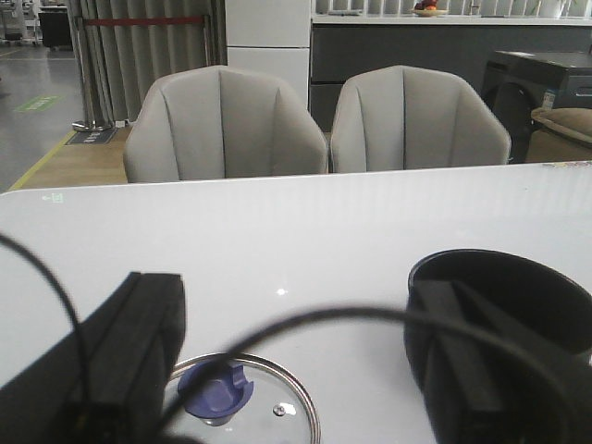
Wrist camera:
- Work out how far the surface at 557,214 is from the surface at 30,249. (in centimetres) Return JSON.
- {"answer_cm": 84.1}
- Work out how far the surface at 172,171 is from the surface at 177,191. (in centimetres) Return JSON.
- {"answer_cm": 25.3}
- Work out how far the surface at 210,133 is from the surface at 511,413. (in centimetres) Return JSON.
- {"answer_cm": 110.5}
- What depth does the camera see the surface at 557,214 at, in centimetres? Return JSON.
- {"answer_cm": 79.5}
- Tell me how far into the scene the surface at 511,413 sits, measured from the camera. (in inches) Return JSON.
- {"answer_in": 2.8}
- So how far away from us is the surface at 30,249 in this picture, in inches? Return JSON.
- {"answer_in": 25.9}
